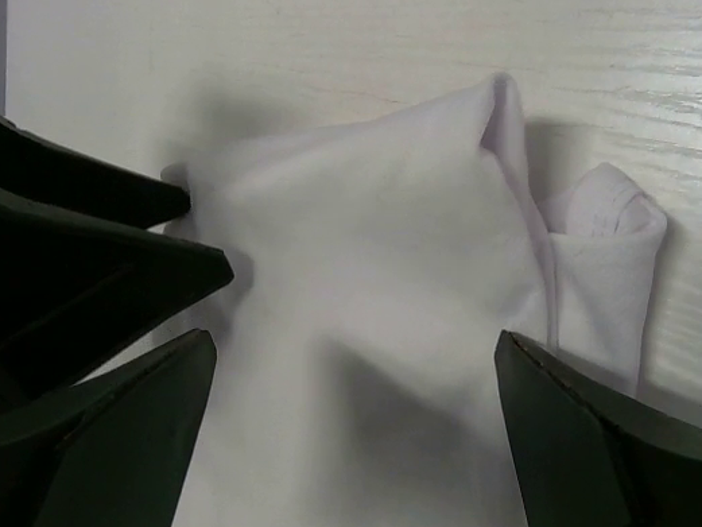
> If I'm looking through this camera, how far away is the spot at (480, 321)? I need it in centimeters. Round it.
Somewhere near 16 centimeters.
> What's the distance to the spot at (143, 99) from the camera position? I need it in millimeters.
The camera is 346 millimeters from the spot at (143, 99).
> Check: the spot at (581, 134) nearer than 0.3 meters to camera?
yes
